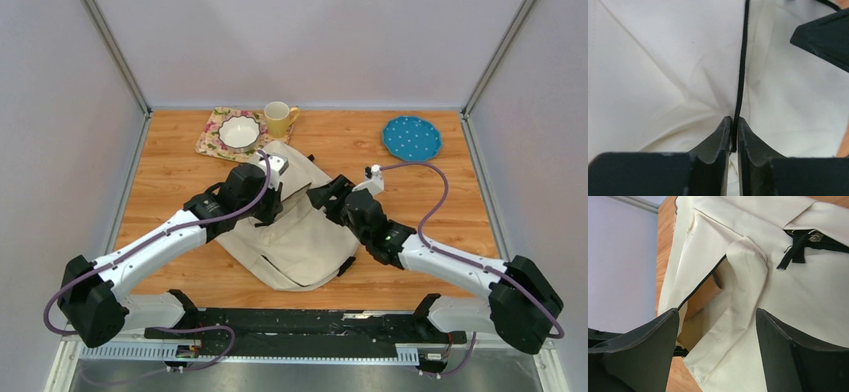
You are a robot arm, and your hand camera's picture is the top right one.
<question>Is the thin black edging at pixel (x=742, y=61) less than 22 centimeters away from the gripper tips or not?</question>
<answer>yes</answer>
